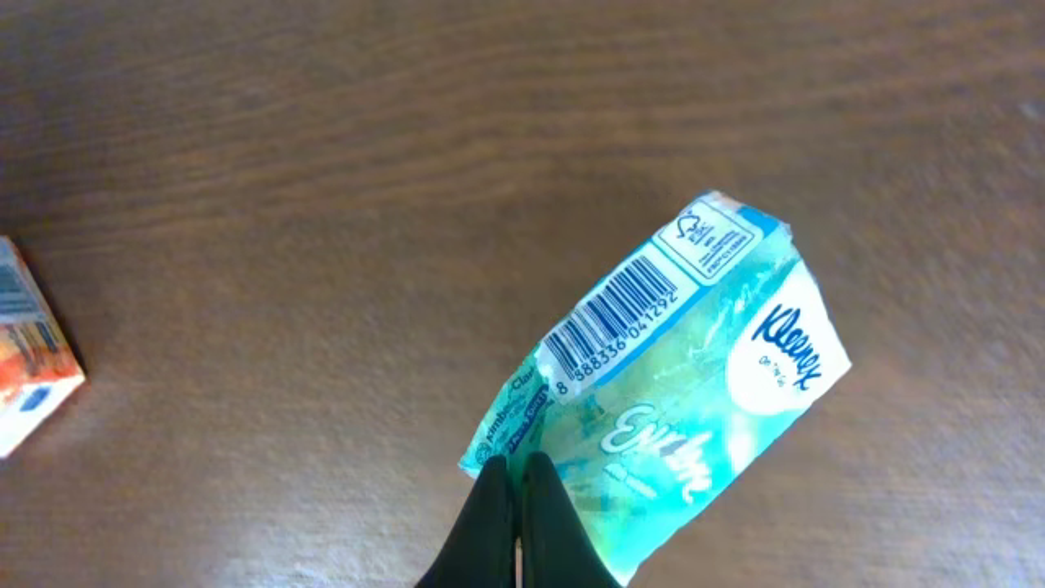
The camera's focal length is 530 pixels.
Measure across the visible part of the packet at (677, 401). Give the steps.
Actual span: about 4.6 cm
Edges: (580, 301), (742, 468)
Span in the image = sqrt((742 - 580)^2 + (468 - 301)^2) = 233 px
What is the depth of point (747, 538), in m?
0.133
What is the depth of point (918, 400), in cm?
12.3
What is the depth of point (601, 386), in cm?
9.3
